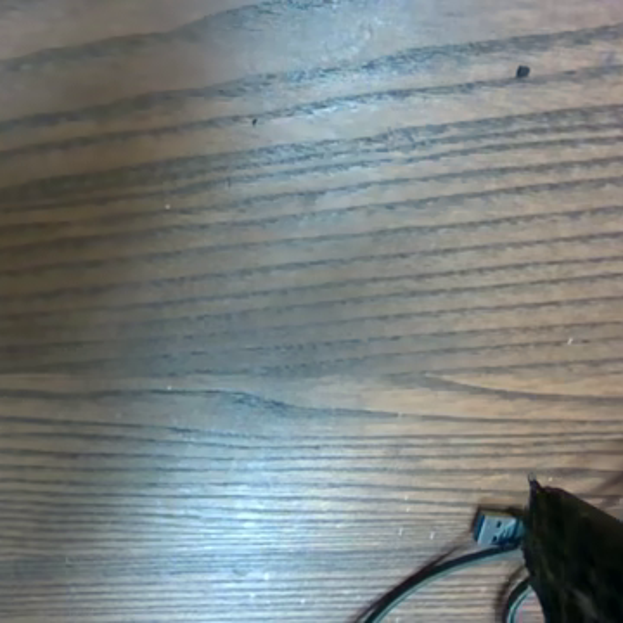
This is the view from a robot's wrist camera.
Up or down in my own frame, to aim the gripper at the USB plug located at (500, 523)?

Down.

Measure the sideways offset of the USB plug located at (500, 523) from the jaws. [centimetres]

Right 9.2 centimetres.

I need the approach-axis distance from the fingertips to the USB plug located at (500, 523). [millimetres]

86 millimetres.

